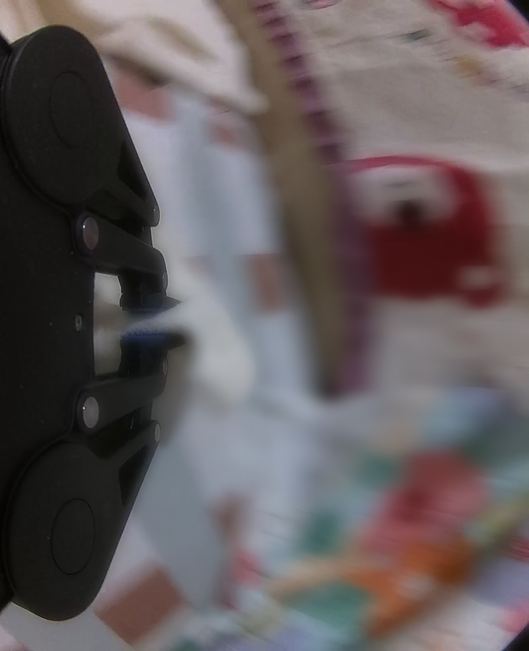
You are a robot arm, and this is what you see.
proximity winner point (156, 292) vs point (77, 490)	point (77, 490)
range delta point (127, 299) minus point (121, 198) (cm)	2.5
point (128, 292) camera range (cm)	9.1
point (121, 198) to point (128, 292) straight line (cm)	3.3
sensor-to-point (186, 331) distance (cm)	12.5
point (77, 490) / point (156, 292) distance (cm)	6.9
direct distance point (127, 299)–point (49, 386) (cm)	5.0
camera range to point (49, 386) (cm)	4.6
